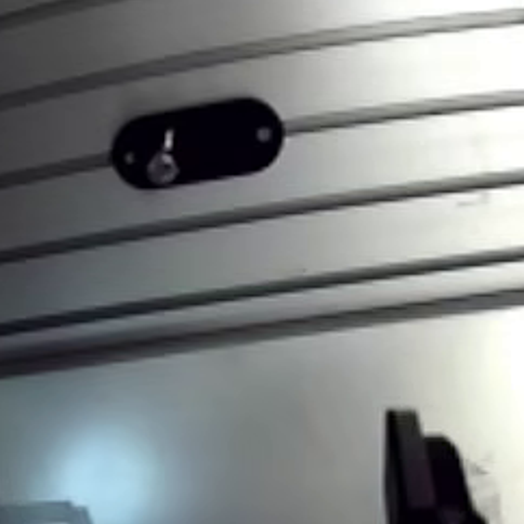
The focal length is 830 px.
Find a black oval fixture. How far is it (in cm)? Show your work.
Pixel: (204, 143)
Opposite edges: (114, 159), (283, 130)
Size in the image = sqrt((283 - 114)^2 + (159 - 130)^2) = 171 px
Actual size ≈ 10.4 cm
Distance = focal length * actual size / size in the image = 830 * 10.4 / 171 = 50.5 cm
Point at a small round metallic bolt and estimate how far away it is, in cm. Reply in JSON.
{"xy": [163, 169], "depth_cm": 44.5}
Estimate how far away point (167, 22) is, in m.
0.463
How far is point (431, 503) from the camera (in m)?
0.131
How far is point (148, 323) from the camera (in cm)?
53.8
